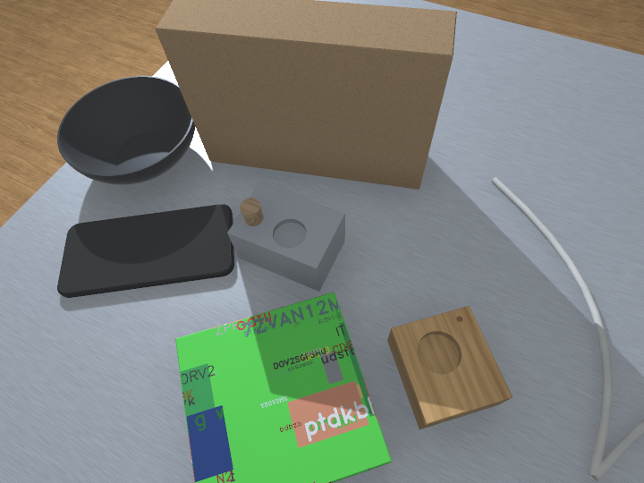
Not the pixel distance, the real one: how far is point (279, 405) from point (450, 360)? 0.129m
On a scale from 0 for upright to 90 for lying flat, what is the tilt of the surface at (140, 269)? 90°
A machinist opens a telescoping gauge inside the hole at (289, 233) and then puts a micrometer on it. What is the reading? 0.028m
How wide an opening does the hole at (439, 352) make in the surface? 0.032m
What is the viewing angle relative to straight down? 30°
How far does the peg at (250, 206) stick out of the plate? 0.017m
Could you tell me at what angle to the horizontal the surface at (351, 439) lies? 0°
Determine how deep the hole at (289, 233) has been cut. 0.006m
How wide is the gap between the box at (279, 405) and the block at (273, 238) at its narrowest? 0.014m
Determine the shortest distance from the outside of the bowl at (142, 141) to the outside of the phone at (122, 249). 0.030m
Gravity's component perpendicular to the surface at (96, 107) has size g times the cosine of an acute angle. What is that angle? 67°
